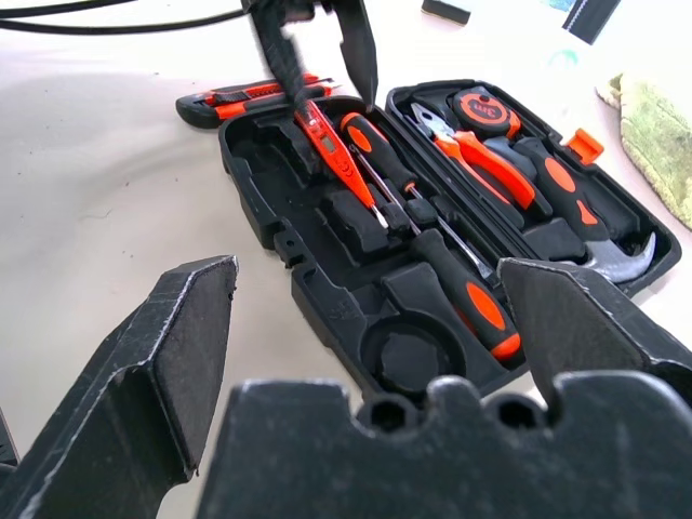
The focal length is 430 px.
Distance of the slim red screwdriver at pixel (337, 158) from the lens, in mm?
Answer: 297 mm.
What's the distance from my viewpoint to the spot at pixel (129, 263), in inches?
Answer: 9.7 in.
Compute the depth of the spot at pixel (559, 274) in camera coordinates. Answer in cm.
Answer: 7.7 cm.
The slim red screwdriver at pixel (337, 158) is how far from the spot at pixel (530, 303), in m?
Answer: 0.228 m.
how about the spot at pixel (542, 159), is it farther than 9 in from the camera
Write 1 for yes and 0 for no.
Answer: 1
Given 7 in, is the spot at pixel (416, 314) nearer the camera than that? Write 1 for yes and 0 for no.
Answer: 0
